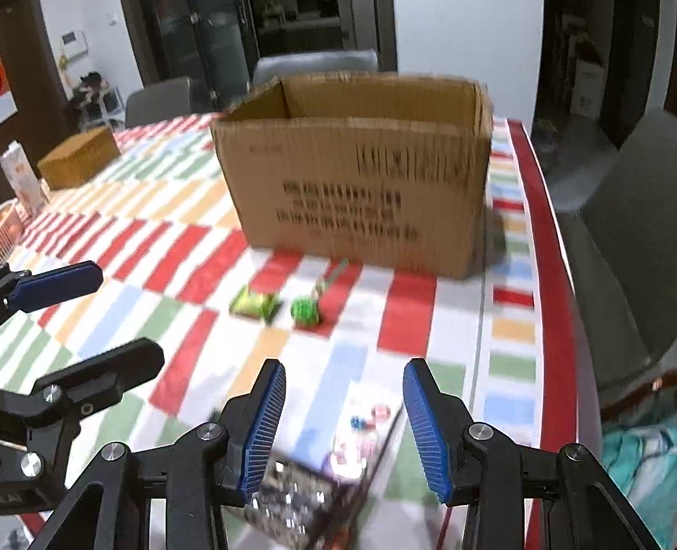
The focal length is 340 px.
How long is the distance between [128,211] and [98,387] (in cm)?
50.7

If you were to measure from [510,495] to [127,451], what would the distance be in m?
0.091

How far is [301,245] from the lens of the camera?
1.114 ft

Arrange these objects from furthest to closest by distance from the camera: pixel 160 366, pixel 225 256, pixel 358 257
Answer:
pixel 225 256
pixel 358 257
pixel 160 366

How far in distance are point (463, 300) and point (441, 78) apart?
226 mm

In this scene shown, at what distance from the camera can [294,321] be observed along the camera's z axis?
0.298 metres

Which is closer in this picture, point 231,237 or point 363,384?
point 363,384

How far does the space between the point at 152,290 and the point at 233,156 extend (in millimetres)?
186

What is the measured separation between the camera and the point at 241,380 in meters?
0.261

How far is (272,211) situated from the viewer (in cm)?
31.5

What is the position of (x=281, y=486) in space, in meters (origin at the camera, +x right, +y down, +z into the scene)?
(-0.036, 0.131, 0.179)

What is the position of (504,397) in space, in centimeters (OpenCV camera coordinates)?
(12.5, 9.3, 22.3)

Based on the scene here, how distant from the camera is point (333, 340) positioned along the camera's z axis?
11.03 inches

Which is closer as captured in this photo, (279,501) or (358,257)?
(279,501)

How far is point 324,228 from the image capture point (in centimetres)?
31.0

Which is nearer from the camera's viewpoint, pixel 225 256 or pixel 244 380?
pixel 244 380

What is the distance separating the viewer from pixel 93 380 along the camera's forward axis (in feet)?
0.300

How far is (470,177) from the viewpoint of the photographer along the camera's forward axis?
219 millimetres

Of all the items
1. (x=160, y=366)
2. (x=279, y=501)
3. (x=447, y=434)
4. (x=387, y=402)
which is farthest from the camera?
(x=387, y=402)

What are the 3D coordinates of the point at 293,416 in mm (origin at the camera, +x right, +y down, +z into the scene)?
(-34, 106, 236)

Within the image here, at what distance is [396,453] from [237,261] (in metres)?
0.257

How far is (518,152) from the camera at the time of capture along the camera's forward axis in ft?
1.557

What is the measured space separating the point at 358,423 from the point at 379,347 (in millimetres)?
70
